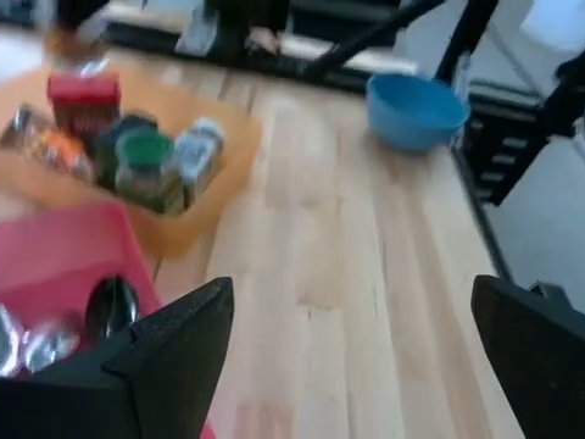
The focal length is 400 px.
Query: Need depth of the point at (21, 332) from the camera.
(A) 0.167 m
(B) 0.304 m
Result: B
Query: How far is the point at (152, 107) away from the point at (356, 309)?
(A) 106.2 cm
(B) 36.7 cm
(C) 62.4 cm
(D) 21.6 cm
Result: B
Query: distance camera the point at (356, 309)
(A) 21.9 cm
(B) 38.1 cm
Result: B
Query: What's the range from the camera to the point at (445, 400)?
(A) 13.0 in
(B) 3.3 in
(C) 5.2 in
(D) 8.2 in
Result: A
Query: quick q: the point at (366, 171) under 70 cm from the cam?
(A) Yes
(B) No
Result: A
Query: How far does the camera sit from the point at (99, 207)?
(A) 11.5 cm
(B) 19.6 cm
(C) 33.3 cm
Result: C
